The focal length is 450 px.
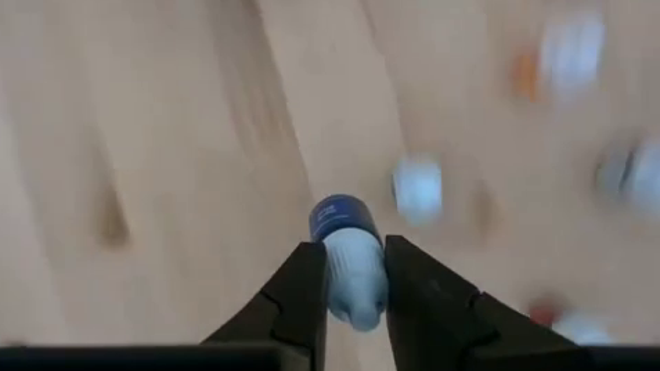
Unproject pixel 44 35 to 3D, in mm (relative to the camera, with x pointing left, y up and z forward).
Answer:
(141, 74, 212)

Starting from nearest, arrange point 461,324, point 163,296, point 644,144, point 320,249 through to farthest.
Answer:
point 461,324 → point 320,249 → point 644,144 → point 163,296

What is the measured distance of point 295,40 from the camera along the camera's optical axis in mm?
201

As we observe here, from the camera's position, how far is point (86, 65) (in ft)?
0.693

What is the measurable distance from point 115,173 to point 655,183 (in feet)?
0.740

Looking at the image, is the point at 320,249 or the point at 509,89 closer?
the point at 320,249

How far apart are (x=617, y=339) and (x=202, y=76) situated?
217 mm

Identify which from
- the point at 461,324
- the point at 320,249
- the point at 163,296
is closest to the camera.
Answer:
the point at 461,324

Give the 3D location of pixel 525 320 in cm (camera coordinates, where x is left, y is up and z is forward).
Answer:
(-2.9, -2.0, 6.7)

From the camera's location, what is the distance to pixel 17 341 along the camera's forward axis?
22.4cm

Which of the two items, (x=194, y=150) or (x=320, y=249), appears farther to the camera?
(x=194, y=150)

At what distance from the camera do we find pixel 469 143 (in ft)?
0.648

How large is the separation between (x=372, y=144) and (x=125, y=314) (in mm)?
147

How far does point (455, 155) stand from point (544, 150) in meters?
0.037

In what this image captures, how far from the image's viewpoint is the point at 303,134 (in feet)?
0.669

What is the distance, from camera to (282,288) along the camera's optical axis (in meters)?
0.075

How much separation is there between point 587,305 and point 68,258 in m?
0.243

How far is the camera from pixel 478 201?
0.199 meters

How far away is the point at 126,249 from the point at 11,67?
0.108 m

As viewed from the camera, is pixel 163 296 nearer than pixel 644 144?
No

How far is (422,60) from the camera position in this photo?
197 mm

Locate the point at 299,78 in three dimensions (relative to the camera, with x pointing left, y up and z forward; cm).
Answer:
(1.4, 4.9, 20.2)

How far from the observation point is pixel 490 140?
7.74 inches
